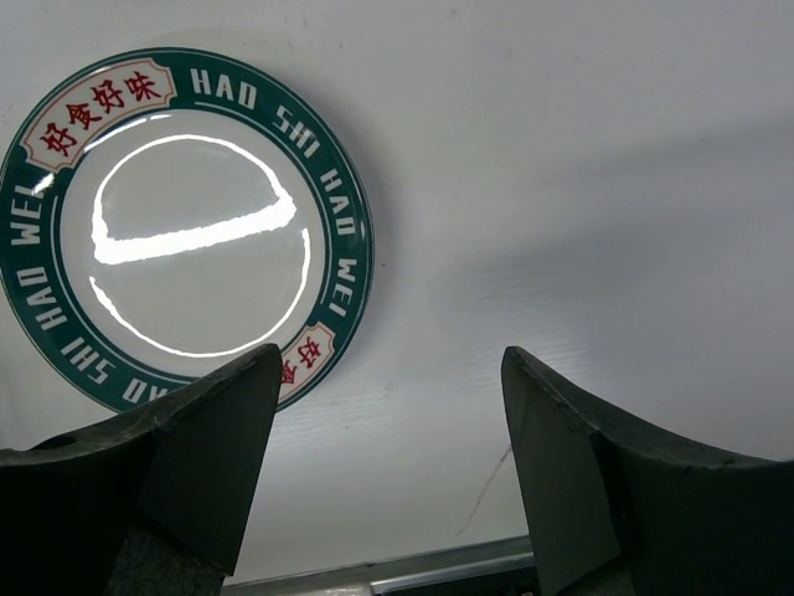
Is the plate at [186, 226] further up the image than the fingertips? Yes.
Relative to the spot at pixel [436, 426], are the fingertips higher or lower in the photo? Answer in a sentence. In the photo, the fingertips appear higher than the spot at pixel [436, 426].
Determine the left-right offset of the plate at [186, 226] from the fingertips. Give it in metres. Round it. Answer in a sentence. My estimate is 0.12 metres left.
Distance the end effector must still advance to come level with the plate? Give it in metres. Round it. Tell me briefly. 0.13 metres along the approach axis.
